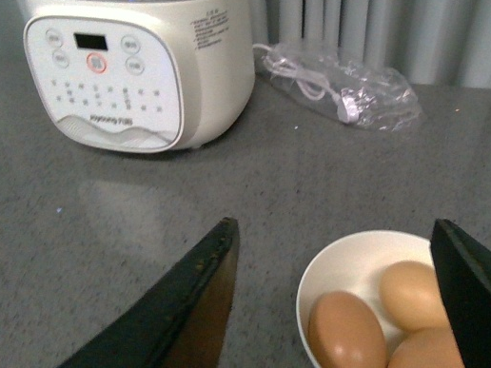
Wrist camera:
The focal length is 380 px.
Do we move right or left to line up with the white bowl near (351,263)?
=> Right, I think.
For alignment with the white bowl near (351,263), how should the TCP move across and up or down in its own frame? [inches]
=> It's 1.1 inches to the right and 5.1 inches down in the gripper's frame.
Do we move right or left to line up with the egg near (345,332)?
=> Right, I think.
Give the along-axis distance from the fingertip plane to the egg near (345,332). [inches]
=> 2.0 inches more.
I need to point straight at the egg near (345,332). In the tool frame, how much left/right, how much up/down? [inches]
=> To line the gripper up with the egg near (345,332) in its own frame, it should move 0.7 inches to the right and 4.7 inches down.
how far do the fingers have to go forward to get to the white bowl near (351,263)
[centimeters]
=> About 10.6 centimeters along the axis.
